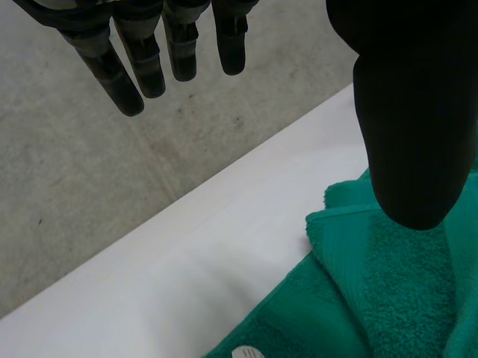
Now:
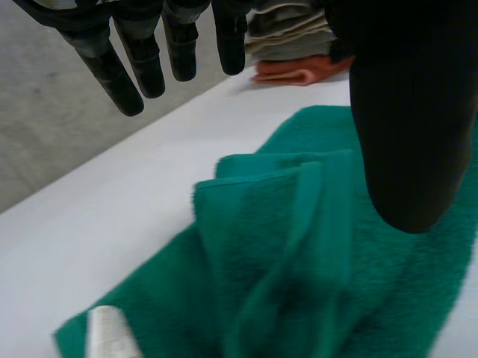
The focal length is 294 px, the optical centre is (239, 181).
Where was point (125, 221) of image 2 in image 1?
[282, 225]
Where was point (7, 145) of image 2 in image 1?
[155, 159]
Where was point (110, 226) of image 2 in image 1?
[266, 229]
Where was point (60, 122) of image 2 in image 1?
[194, 139]
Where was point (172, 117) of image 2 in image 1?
[290, 131]
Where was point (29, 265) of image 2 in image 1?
[193, 264]
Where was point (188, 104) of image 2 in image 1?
[303, 118]
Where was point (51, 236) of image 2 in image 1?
[204, 239]
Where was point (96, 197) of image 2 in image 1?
[239, 204]
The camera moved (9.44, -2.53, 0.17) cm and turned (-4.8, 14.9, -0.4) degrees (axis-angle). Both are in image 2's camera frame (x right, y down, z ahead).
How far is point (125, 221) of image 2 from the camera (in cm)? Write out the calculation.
Match in image 1: (282, 225)
Lens distortion: small
Corrected for the turn = (282, 225) rotated by (4.8, -14.9, 0.4) degrees = (205, 200)
Parallax in x = 205 − 125 = 80 px
Pixels from centre = 205 − 239 = -34 px
Depth = (focal length × move right − pixels from centre × move ahead) ÷ parallax = (294 × 9.44 − (-34) × 0.17) ÷ 80 = (2775.36 − (-5.78)) ÷ 80 = 2781.14 ÷ 80 = 34.8 cm
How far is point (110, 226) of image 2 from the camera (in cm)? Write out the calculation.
Match in image 1: (266, 229)
Lens distortion: small
Corrected for the turn = (266, 229) rotated by (4.8, -14.9, 0.4) degrees = (189, 204)
Parallax in x = 189 − 110 = 79 px
Pixels from centre = 189 − 239 = -50 px
Depth = (focal length × move right − pixels from centre × move ahead) ÷ parallax = (294 × 9.44 − (-50) × 0.17) ÷ 79 = (2775.36 − (-8.5)) ÷ 79 = 2783.86 ÷ 79 = 35.2 cm
